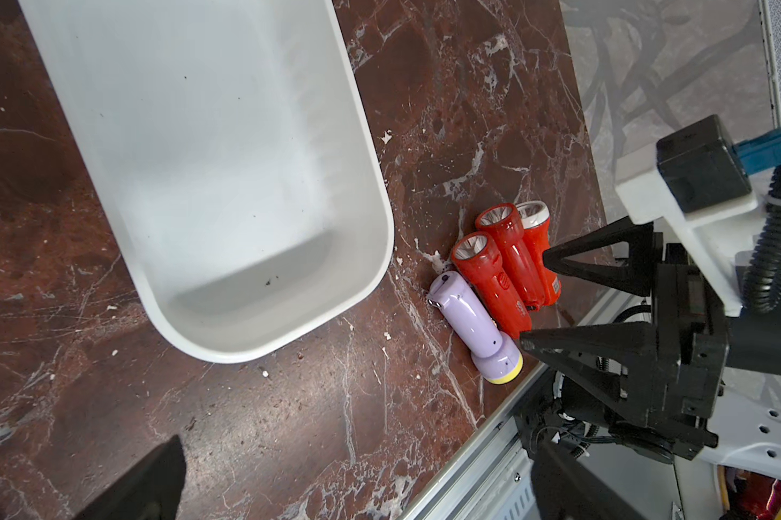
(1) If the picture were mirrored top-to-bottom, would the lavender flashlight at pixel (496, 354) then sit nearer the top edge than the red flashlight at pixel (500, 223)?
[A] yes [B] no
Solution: [A]
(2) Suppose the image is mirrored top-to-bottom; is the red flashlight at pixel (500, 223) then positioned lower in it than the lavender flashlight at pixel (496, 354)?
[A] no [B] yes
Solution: [B]
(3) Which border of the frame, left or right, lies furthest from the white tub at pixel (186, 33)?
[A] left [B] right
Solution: [B]
